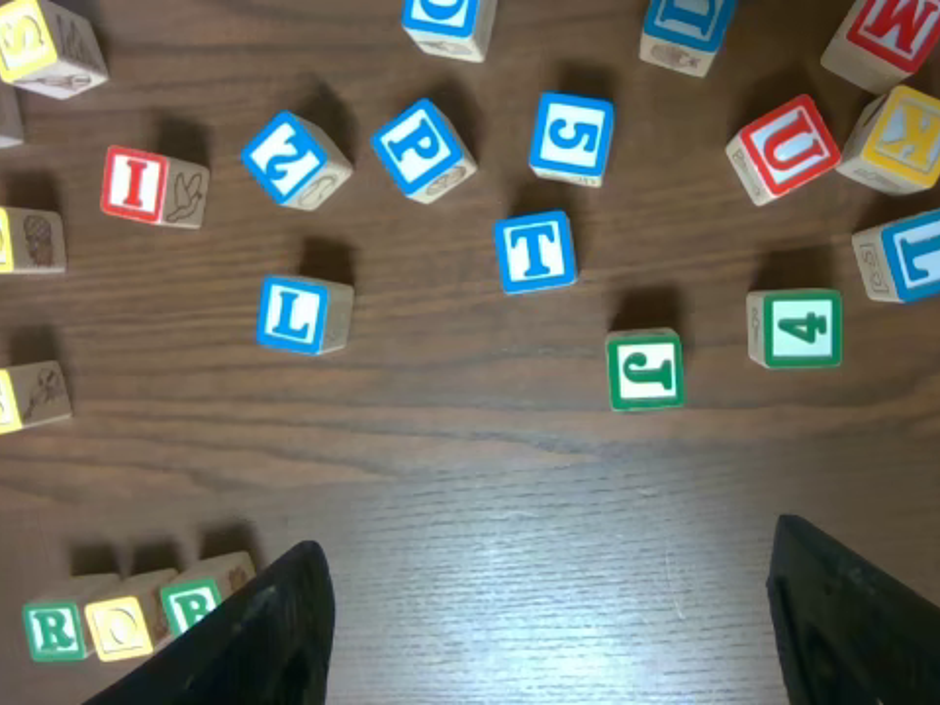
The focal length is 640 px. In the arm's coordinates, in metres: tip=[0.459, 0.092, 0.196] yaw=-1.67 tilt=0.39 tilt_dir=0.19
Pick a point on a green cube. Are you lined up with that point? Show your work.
Green cube: at (645, 351)
Spot straight below the gripper: (585, 399)
Error right in the picture ≈ 0.026 m
Error up in the picture ≈ 0.025 m
Picture right, in the arm's axes = (cos(yaw), sin(yaw)) = (cos(-1.67), sin(-1.67)) = (-0.099, -0.995)
Picture up, in the arm's axes = (-sin(yaw), cos(yaw)) = (0.995, -0.099)
Move = error right × picture right + error up × picture up = 0.026 × (-0.099, -0.995) + 0.025 × (0.995, -0.099) = (0.022, -0.028) m
Goal = tip + move = (0.459, 0.092) + (0.022, -0.028) = (0.481, 0.064) m
Length of the move = √(0.022² + (-0.028)²) = 0.036 m
Lined up (within 0.02 m)? 0.036 ≥ 0.02, so no
